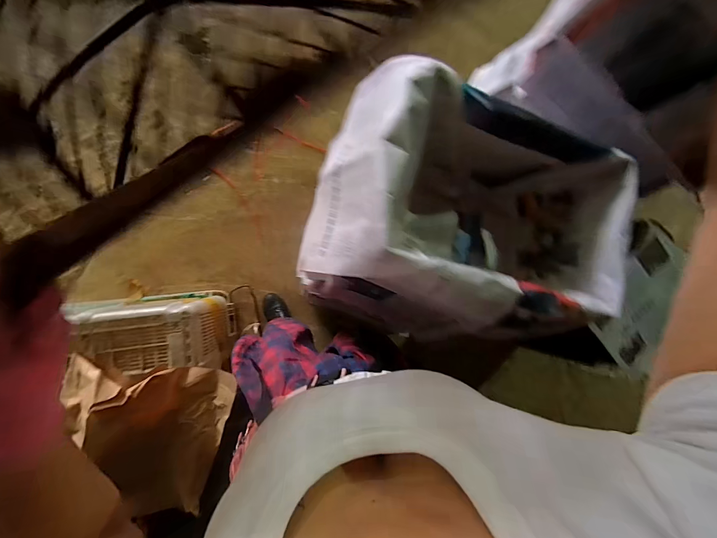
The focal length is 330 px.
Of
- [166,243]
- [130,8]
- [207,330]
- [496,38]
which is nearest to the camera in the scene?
[130,8]

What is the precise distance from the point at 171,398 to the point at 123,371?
17.9 centimetres

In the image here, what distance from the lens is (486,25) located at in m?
1.879

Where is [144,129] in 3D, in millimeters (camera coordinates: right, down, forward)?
(-223, -145, 339)

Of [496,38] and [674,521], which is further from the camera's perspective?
[496,38]

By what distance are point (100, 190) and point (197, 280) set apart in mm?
1198

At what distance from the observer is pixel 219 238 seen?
1488 mm

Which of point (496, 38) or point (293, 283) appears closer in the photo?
point (293, 283)

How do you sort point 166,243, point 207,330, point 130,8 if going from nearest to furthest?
1. point 130,8
2. point 207,330
3. point 166,243

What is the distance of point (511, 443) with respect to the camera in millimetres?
200

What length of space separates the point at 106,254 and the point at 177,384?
2.204ft

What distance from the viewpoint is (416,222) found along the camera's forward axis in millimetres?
732

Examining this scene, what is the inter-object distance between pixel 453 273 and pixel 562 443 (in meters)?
0.315

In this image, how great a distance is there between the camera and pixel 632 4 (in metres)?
0.629

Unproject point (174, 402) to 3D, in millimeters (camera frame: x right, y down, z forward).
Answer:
(-538, 389, 953)

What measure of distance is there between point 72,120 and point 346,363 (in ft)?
1.486

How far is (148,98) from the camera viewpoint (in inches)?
12.89

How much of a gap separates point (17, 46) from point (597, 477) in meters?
0.552

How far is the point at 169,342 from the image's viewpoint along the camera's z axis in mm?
1012

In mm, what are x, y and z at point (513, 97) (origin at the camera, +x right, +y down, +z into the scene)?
(441, -485, 925)

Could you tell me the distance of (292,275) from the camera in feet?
4.940

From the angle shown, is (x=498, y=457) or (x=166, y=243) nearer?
(x=498, y=457)

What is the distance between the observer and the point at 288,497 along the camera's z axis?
212 millimetres
